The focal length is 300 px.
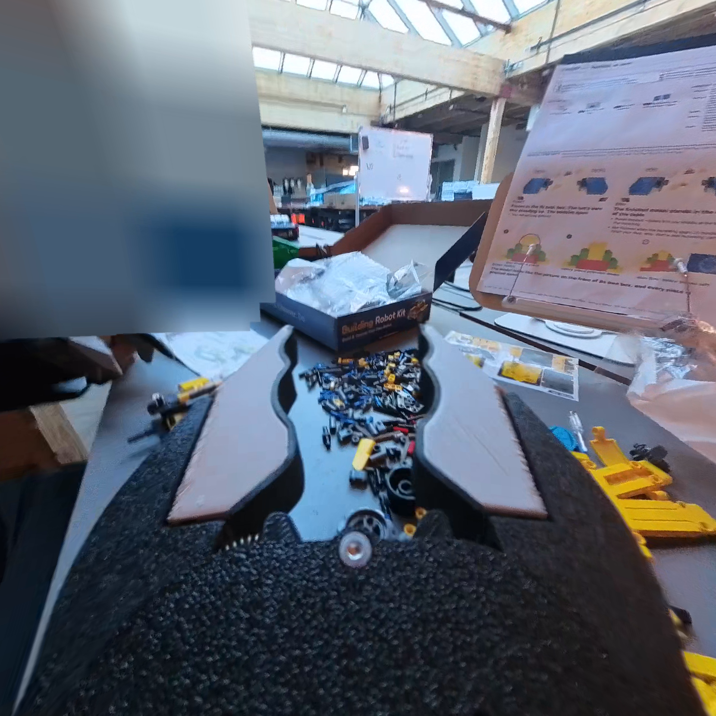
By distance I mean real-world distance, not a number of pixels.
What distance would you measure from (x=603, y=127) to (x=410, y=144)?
3245 mm

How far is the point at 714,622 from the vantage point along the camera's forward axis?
17.0cm

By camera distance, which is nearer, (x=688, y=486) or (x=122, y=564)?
(x=122, y=564)

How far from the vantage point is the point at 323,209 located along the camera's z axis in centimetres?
378.5

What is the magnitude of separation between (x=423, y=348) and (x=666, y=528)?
237 mm

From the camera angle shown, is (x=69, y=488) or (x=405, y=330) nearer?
(x=69, y=488)

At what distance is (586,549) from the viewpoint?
0.056 m

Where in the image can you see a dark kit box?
(348, 310)

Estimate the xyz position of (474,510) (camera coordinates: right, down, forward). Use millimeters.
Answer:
(24, 31, 62)

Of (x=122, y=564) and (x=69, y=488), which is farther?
(x=69, y=488)

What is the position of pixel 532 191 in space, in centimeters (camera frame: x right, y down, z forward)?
(27.2, -26.0, 46.9)

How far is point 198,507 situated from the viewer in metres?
0.062

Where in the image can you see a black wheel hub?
[401,484]

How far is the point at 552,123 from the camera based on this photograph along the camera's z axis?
0.482 meters

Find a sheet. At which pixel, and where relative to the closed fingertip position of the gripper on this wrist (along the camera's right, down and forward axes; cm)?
(604,194), offset (35.0, -21.8, 27.3)

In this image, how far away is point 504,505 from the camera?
6.3cm

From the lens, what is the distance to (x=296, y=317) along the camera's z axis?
506 millimetres

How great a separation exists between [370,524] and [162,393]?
0.299m

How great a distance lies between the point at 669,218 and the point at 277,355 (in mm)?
546

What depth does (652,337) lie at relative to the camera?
1.000 ft
